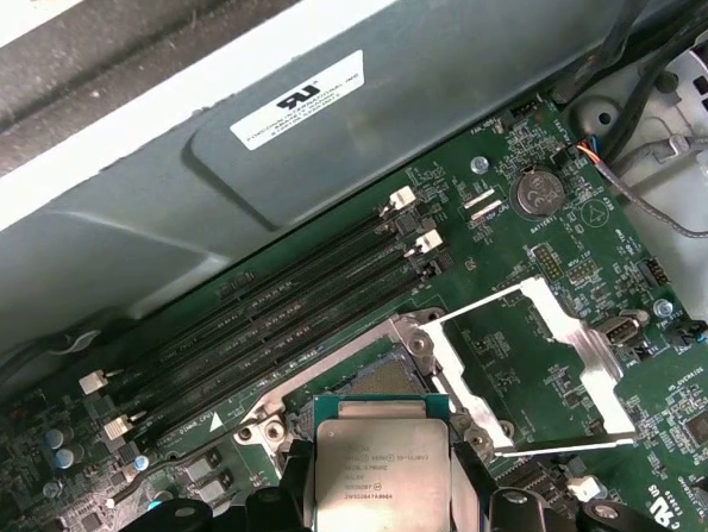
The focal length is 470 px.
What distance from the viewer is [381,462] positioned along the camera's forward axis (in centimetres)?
14.6

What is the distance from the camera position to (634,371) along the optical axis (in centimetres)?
20.1

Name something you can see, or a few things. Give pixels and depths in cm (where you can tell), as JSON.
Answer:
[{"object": "round coin battery", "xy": [533, 193], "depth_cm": 20.0}, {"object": "cpu cover", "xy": [578, 351]}]

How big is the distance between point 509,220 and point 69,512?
22.6cm

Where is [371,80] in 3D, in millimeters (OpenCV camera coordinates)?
(4, -42, 107)

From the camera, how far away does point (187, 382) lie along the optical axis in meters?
0.199

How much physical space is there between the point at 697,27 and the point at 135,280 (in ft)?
0.840

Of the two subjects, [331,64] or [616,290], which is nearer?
[331,64]

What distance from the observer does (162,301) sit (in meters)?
0.203

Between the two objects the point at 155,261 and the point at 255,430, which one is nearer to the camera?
the point at 155,261

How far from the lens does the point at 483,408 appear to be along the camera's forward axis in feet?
0.610

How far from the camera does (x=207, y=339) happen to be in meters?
0.200

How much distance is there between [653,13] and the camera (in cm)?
20.9

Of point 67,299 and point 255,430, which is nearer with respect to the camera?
point 67,299

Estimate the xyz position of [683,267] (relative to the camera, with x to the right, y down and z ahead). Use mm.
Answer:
(155, 1, 218)

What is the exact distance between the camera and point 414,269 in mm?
200

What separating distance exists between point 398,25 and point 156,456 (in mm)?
190

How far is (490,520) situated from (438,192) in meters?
0.139
